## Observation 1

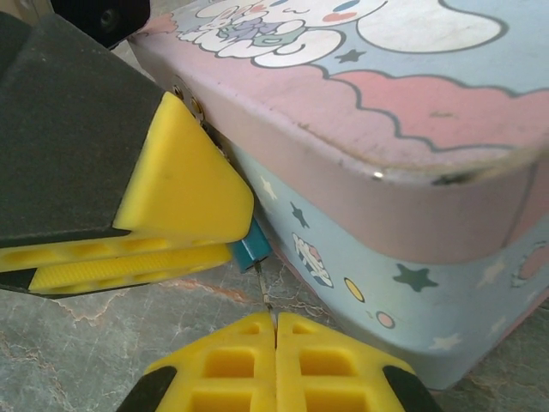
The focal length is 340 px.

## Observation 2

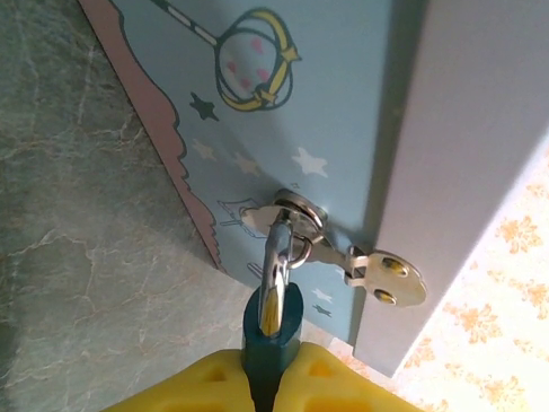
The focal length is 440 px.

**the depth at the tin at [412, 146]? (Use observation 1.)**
4.4 cm

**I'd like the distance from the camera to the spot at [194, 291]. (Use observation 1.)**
19.0 cm

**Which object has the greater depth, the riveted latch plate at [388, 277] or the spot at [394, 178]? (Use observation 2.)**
the riveted latch plate at [388, 277]

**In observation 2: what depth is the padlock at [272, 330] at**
8.0 cm

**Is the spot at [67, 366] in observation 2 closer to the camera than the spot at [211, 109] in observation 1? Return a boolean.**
false

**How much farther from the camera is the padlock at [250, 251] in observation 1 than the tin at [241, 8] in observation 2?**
4.0 cm

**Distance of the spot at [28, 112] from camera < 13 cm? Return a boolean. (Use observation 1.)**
true

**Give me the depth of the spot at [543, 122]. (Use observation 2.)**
4.6 cm

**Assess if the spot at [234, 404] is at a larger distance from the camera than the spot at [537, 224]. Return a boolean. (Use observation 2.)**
false

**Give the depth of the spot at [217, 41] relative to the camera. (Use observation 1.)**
9.8 cm

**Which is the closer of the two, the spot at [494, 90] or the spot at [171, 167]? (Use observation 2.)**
the spot at [494, 90]

